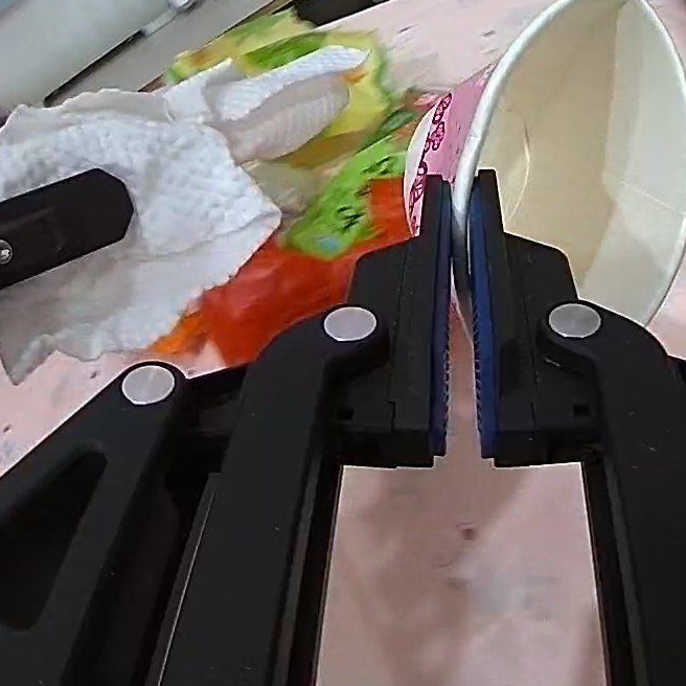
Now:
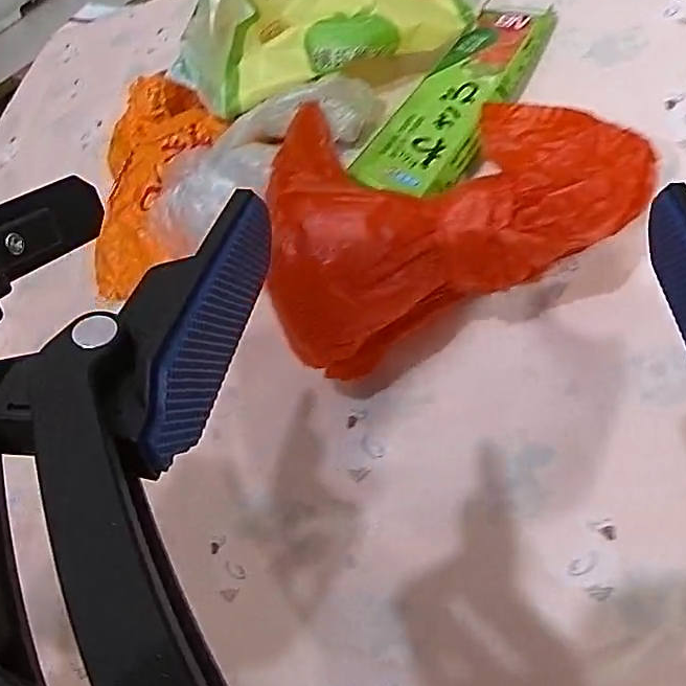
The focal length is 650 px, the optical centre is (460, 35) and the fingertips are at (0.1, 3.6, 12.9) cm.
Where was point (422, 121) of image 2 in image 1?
[347, 193]
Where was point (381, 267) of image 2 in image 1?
[284, 314]
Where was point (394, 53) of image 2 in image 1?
[328, 135]
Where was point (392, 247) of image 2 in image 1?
[292, 297]
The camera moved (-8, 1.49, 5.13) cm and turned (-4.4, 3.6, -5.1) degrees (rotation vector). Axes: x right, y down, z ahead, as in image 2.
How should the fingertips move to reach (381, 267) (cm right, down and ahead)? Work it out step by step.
In image 1: (284, 314)
Lens distortion: too large to triangulate
Depth by eye ≈ 22.7 cm
Right of the camera ≈ -2.9 cm
Down from the camera ≈ 8.5 cm
From the fingertips = (right, down, depth) - fingertips = (-2.9, 8.5, 22.7) - (0.1, 3.6, 12.9) = (-3.0, 4.9, 9.8) cm
Between the fingers? no
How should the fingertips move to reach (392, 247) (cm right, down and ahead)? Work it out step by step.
In image 1: (292, 297)
Lens distortion: too large to triangulate
Depth by eye ≈ 22.9 cm
Right of the camera ≈ -2.5 cm
Down from the camera ≈ 7.8 cm
From the fingertips = (right, down, depth) - fingertips = (-2.5, 7.8, 22.9) - (0.1, 3.6, 12.9) = (-2.6, 4.2, 10.0) cm
Between the fingers? no
